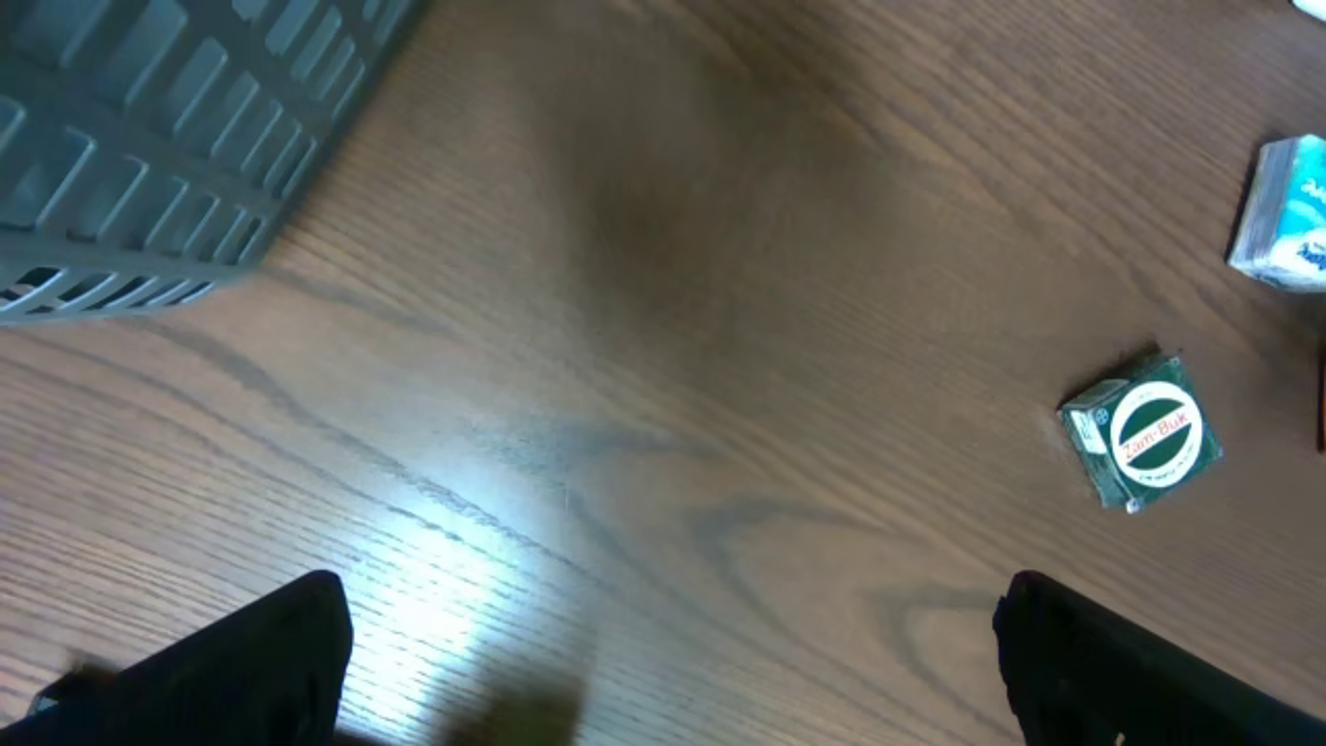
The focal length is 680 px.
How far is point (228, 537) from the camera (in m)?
0.308
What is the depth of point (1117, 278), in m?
0.374
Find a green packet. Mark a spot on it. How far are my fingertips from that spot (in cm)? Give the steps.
Where the fingertips would meet: pixel (661, 612), depth ≈ 9.5 cm
Green packet: pixel (1134, 421), depth ≈ 35.0 cm
Forward = object depth - fingertip depth = 35.0 - 9.5 = 25.5 cm
Right of the fingertips ≈ 24.6 cm
Down from the fingertips ≈ -0.9 cm
Straight-line distance = √(forward² + right² + down²) = √(25.5² + 24.6² + (-0.9)²) = 35.4 cm
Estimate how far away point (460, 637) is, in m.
0.324
